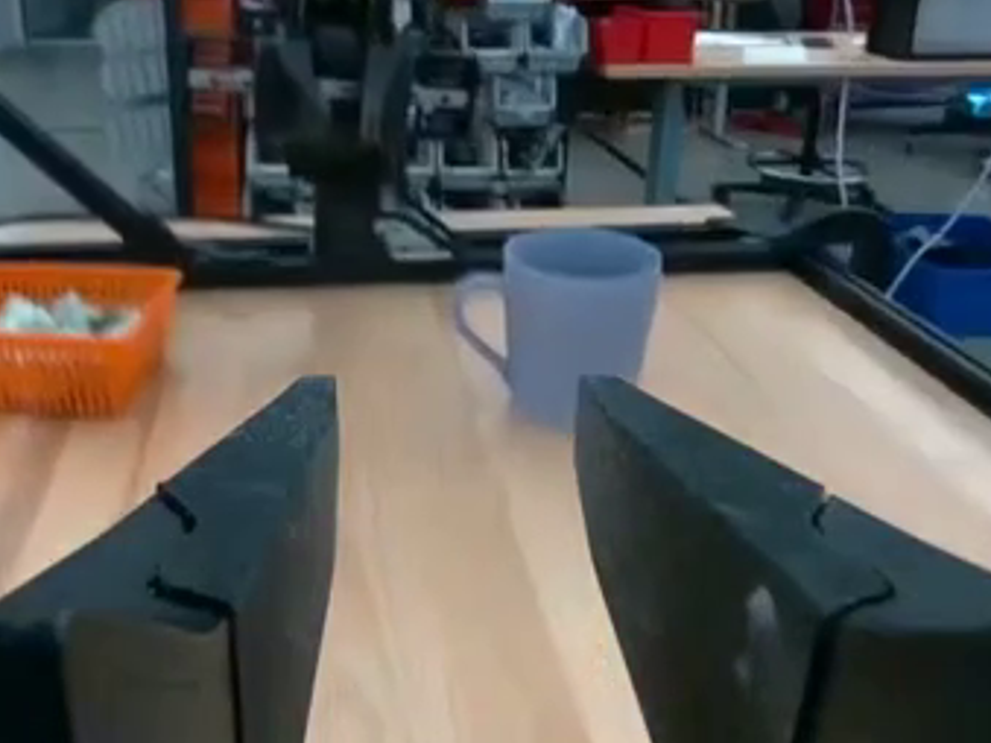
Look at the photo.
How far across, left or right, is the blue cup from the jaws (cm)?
Right 9.7 cm.
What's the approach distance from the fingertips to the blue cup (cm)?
About 37.0 cm.
